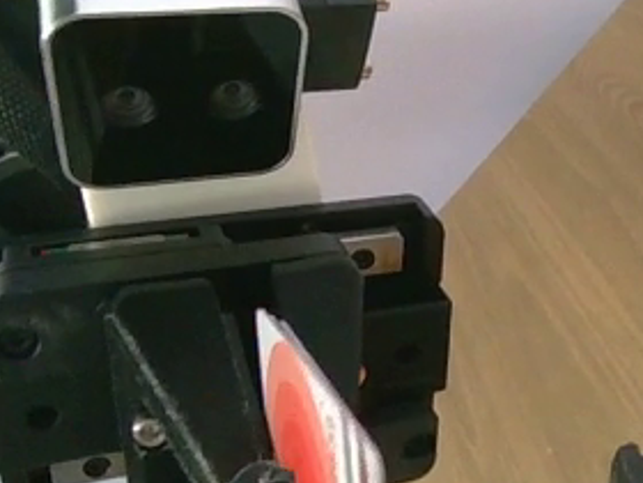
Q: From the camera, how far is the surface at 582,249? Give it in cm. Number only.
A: 53.5
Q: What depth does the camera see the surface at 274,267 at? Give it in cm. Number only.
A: 18.2
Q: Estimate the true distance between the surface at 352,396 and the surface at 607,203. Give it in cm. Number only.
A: 41.6
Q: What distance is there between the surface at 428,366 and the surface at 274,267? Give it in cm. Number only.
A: 5.6
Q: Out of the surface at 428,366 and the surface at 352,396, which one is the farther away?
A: surface at 428,366
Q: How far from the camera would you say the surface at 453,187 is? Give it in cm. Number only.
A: 76.8
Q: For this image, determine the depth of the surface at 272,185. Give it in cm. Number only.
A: 20.4
